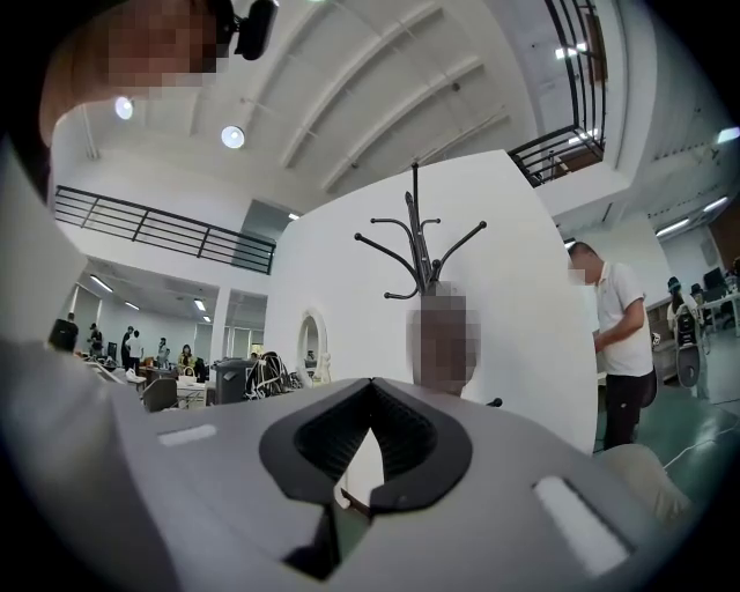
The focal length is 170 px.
**Which is nearer to the camera, would you say: the spot at pixel (x=454, y=183) or the spot at pixel (x=491, y=282)? Reply in plain English.**
Closer: the spot at pixel (x=491, y=282)

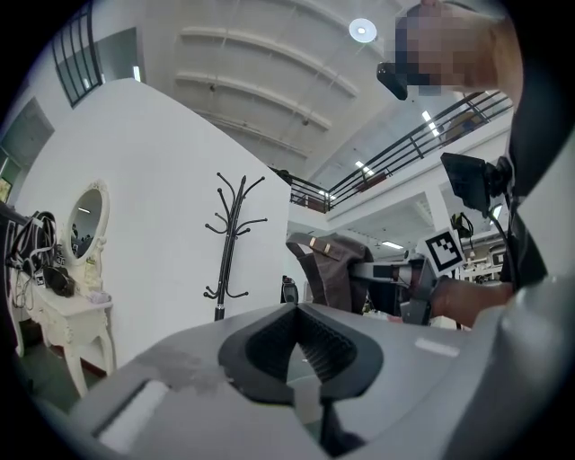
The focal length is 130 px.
**Which is nearer to the camera, would you say: the spot at pixel (x=247, y=225) or the spot at pixel (x=299, y=274)? Reply in plain English.**
Closer: the spot at pixel (x=247, y=225)

